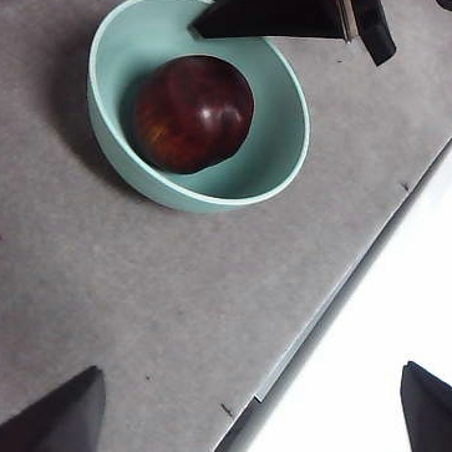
### how much the gripper must go left-right, up-down and front-back for touching the pale green bowl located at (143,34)? Report lengths in centimeters. Format: JSON Use signs: + is left and up and forward.
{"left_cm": 6.0, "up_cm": 7.0, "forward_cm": 21.7}

### How far are the pincers' tips from the red apple? Report lengths in centimeters. Format: JSON
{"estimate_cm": 18.5}

